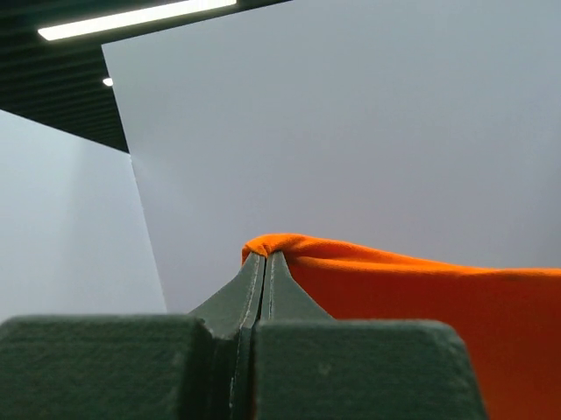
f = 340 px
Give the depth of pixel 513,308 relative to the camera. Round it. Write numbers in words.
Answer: seventeen centimetres
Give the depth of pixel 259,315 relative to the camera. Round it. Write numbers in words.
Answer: eight centimetres
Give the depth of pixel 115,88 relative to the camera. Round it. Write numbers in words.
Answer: eighty-seven centimetres
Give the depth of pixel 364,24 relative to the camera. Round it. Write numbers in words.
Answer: eighty-five centimetres
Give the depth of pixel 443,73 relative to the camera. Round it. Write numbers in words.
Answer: eighty-six centimetres
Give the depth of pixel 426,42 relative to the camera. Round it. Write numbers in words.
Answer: eighty-six centimetres
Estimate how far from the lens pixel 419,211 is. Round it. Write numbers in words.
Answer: eighty-eight centimetres
